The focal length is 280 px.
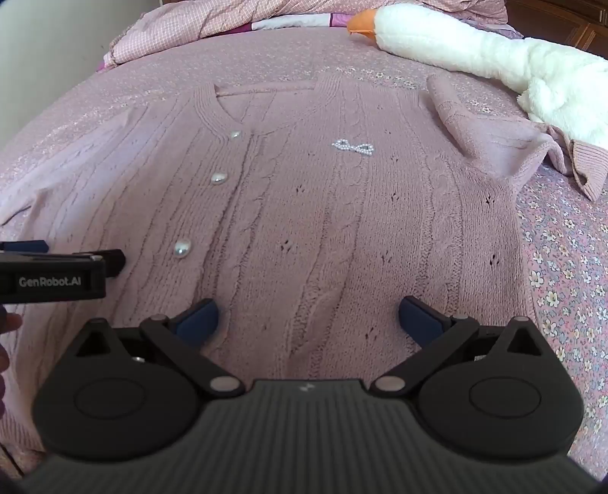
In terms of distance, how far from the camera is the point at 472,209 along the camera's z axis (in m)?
0.190

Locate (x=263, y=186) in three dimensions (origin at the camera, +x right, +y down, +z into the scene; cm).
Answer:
(-3.5, -4.1, 21.7)

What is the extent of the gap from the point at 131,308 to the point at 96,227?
0.105 m

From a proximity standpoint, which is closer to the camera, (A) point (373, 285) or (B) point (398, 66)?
(A) point (373, 285)

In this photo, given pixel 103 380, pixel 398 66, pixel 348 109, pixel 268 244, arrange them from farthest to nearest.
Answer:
pixel 398 66, pixel 348 109, pixel 268 244, pixel 103 380

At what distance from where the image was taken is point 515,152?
0.783ft

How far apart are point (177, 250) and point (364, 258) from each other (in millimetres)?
128

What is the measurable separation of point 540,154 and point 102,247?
405 mm

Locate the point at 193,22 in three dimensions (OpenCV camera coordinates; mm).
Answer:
(-401, -750, 714)

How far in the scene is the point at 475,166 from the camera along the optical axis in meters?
0.219

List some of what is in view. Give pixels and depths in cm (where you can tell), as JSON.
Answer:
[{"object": "white plush goose", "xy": [494, 49], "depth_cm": 32.6}, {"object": "pink cable-knit cardigan", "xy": [304, 212]}, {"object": "bed", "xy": [570, 243]}, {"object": "small beaded bow", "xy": [353, 147], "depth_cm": 24.1}, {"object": "v-neck", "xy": [265, 89], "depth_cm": 34.2}, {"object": "checked quilt", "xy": [189, 27], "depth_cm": 71.8}]

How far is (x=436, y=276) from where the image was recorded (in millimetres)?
165

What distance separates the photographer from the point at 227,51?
545 millimetres

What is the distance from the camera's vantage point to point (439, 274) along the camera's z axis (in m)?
0.165

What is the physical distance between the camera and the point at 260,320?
155mm

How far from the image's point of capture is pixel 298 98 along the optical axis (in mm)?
313

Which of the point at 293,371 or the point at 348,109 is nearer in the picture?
the point at 293,371

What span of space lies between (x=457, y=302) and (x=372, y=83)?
12.52 inches
